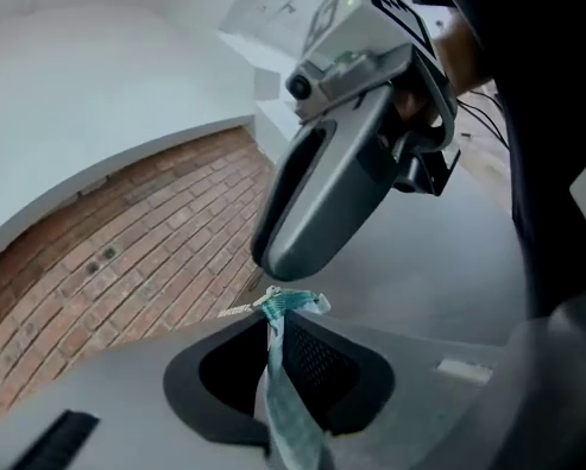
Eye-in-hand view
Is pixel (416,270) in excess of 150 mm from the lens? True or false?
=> True
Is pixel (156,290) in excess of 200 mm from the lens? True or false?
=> True
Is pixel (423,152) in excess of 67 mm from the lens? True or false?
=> True
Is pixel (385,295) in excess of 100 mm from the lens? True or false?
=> True
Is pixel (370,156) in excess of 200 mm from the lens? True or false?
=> False
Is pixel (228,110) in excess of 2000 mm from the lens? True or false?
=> False
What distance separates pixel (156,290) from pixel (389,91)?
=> 709 mm
